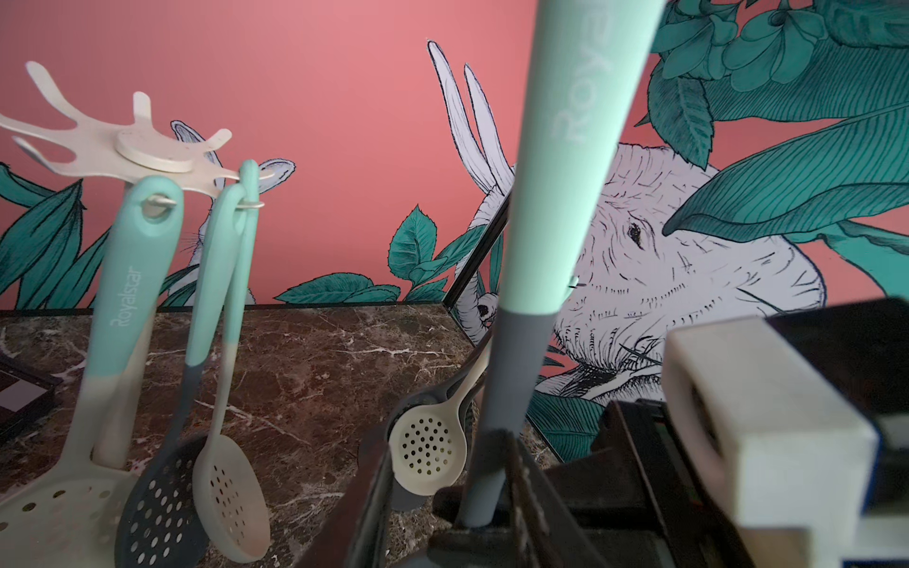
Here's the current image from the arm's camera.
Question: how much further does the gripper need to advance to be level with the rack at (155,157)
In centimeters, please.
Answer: 7.5

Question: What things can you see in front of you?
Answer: I see kitchen utensils, some hanging on a stand, a marbled brown surface, a pink wall with animals and leaves drawn on it, and parts of a gripper.

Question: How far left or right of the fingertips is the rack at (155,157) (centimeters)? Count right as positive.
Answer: -11.9

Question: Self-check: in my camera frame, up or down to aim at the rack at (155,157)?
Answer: up

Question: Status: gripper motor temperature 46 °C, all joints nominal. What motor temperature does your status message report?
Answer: 46 °C.

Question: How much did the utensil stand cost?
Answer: I can't tell from the photo.

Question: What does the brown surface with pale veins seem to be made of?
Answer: Marble, or something made to look like it.

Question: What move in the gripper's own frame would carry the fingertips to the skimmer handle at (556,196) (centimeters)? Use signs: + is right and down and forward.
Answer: +1.9, -7.4, -0.6

